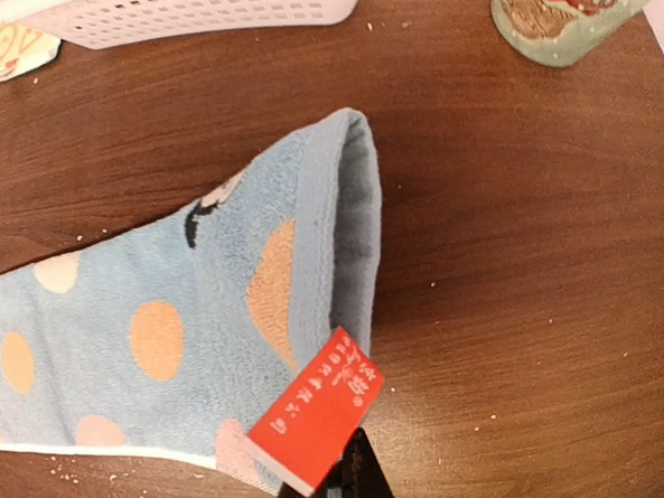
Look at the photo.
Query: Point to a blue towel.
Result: 168,311
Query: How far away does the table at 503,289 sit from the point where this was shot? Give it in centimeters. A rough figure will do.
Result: 19
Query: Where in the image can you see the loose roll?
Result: loose roll not visible
